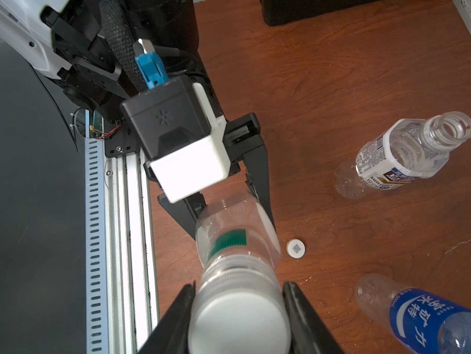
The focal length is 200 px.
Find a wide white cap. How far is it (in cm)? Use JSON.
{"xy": [240, 325], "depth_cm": 7.5}
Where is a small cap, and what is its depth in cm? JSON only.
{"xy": [297, 249], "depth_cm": 35.6}
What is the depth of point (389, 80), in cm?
41.3
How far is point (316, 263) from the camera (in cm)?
35.5
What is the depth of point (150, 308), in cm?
36.4
